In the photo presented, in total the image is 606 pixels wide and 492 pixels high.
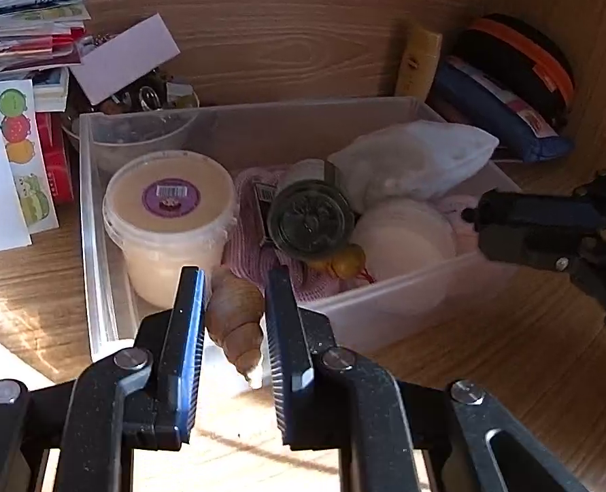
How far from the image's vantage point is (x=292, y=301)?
0.344 ft

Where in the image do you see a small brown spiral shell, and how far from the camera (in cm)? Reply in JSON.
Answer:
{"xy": [237, 333], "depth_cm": 11.7}

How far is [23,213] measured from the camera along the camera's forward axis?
22.4 centimetres

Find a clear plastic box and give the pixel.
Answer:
(381,305)

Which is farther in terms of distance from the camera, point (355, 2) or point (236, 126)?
point (355, 2)

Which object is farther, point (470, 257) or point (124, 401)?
point (470, 257)

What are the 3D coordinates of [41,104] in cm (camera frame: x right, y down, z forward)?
(-14.9, -7.8, 19.6)

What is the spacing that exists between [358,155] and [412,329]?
118 mm

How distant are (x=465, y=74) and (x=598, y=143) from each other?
18.4 cm

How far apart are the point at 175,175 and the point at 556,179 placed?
42.2cm

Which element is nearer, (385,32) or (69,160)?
(69,160)

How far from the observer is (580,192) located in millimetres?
167

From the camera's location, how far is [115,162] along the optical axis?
0.824 feet

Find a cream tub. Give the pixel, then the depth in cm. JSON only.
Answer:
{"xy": [169, 202], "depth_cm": 19.3}

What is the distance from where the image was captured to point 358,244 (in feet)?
0.744

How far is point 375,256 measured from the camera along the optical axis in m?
0.224

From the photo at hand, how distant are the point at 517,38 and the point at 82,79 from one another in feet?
1.417

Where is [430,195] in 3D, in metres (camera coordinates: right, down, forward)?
(0.075, -0.027, 0.236)

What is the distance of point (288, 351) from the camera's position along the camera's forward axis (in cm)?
8.8

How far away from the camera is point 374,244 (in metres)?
0.223
